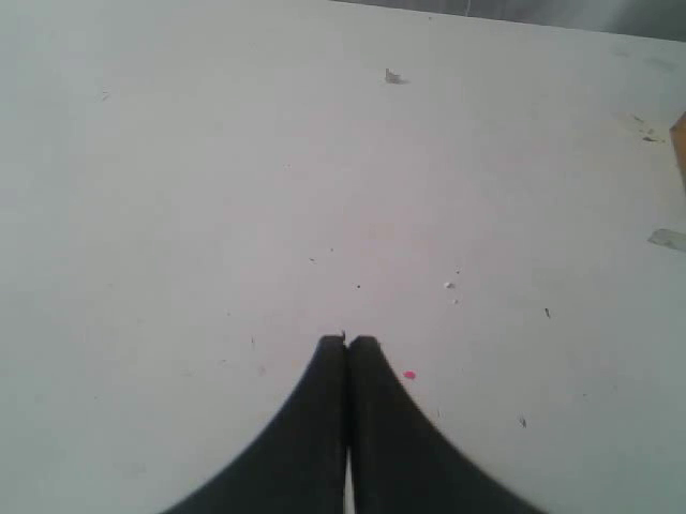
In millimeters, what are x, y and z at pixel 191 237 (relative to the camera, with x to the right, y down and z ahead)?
(-93, 2, 327)

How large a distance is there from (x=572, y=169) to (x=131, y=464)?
1.184ft

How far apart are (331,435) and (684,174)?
17.44 inches

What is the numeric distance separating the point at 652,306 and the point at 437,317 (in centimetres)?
13.1

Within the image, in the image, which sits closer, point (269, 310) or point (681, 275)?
point (269, 310)

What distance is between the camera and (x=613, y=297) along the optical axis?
31.6 centimetres

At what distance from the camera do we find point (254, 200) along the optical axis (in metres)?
0.358

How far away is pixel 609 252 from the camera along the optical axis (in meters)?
0.346

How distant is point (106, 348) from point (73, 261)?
0.070 metres

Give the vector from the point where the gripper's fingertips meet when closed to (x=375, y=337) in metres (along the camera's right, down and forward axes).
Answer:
(0.017, 0.023, 0.159)

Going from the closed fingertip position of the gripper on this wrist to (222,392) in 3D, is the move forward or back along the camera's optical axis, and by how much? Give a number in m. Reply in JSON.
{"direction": "forward", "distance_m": 0.129}

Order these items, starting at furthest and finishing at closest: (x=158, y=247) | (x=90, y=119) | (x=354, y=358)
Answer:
(x=90, y=119)
(x=158, y=247)
(x=354, y=358)

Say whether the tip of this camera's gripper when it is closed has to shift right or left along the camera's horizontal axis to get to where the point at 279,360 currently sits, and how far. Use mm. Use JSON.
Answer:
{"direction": "left", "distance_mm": 33}

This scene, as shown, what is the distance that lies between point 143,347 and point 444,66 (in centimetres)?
40.3

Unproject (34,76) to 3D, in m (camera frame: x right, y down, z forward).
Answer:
(-0.268, -0.137, 0.466)

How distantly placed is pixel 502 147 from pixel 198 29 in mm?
343

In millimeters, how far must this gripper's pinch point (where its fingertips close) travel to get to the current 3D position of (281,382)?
145

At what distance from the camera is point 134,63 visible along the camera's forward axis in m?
0.497

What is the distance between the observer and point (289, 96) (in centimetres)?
47.0

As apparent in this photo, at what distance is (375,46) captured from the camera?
0.556m

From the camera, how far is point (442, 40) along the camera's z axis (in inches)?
22.84

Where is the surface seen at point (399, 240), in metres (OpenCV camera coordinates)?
(0.037, 0.005, 0.339)

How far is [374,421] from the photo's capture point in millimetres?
81

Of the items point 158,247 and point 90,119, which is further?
point 90,119

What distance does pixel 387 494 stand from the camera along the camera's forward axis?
62 mm

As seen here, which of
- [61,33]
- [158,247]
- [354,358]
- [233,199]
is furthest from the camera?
[61,33]

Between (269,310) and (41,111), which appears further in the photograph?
(41,111)
